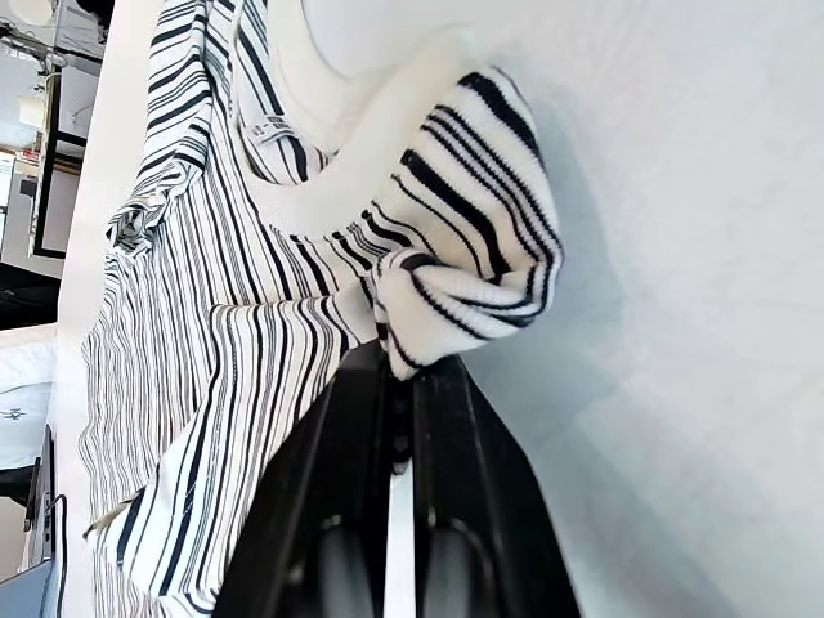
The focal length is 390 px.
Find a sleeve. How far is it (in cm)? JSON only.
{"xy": [458, 292], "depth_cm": 7.1}
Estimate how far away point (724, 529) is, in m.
0.063
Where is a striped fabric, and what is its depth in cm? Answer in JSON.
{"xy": [233, 316], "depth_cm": 17.4}
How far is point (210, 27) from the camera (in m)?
0.230
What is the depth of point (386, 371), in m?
0.072
